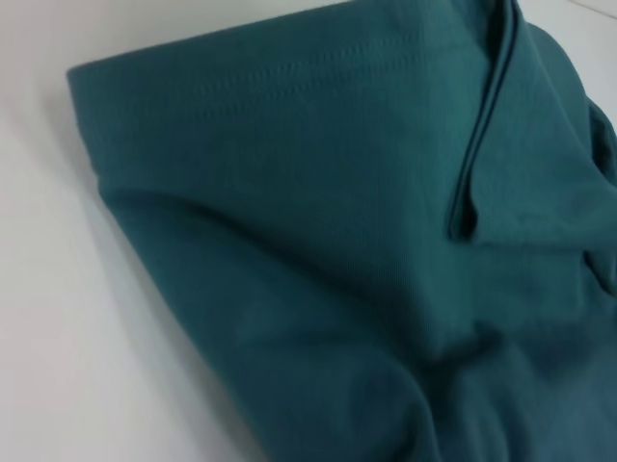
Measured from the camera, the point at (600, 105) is 421 millimetres away.
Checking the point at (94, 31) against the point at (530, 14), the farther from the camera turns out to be the point at (530, 14).
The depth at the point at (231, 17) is 245 millimetres.
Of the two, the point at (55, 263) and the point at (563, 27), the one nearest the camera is the point at (55, 263).
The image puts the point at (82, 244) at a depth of 186 millimetres.
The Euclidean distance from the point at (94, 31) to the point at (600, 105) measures 356 millimetres.
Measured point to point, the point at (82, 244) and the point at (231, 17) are 118 millimetres apart.
